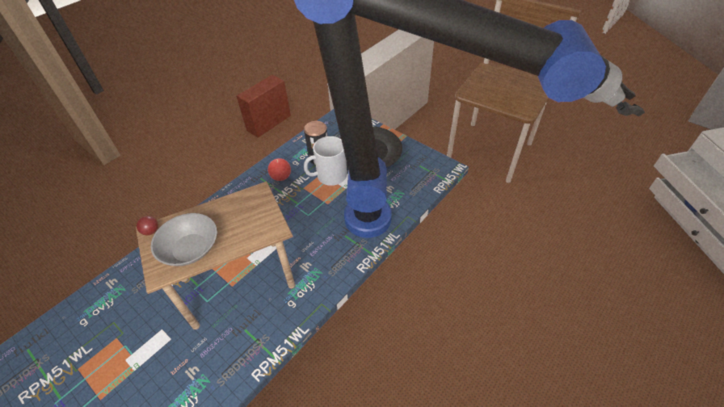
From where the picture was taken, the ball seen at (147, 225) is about 0.84 m away.
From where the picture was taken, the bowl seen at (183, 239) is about 0.86 m away.
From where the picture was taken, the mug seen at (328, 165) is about 1.17 m away.
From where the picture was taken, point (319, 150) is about 1.22 m away.
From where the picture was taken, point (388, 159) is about 1.28 m away.
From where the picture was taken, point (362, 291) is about 2.04 m away.
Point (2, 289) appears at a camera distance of 2.11 m.
